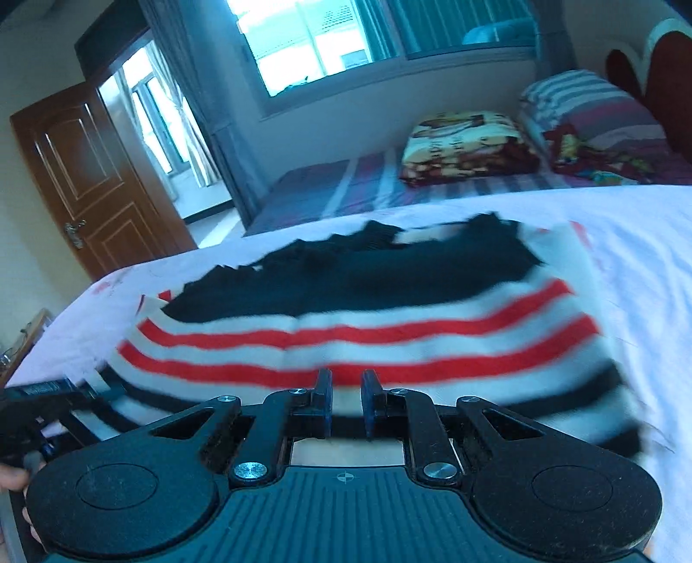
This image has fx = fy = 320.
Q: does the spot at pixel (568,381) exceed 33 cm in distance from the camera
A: no
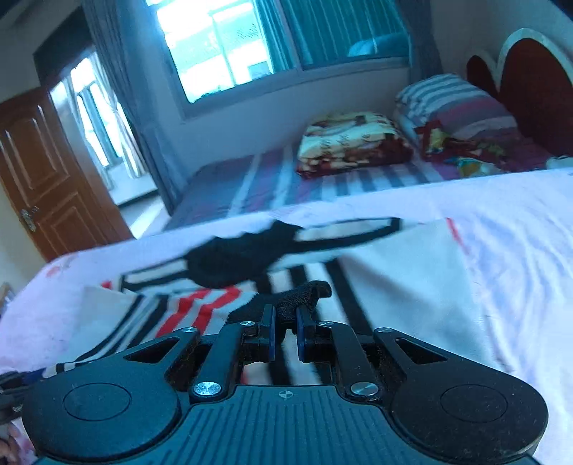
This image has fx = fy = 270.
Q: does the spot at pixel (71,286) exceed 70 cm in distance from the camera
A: no
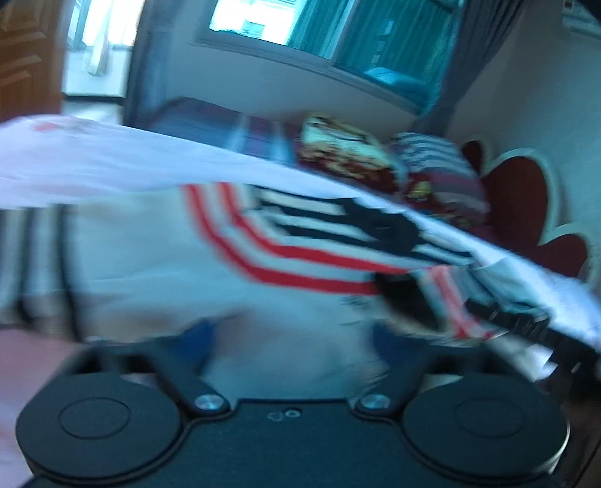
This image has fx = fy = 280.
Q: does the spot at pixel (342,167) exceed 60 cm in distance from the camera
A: yes
